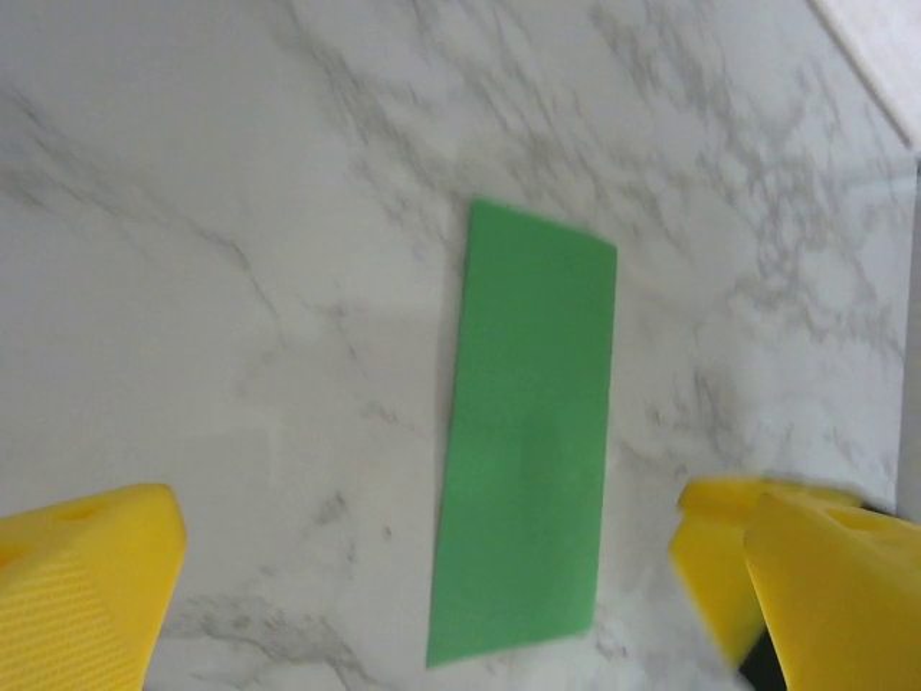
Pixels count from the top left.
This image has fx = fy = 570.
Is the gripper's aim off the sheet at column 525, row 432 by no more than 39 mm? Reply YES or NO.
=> NO
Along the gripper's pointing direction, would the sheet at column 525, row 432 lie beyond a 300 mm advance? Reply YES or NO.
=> NO
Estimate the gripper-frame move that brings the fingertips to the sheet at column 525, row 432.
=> 28 mm right / 91 mm down / 138 mm forward
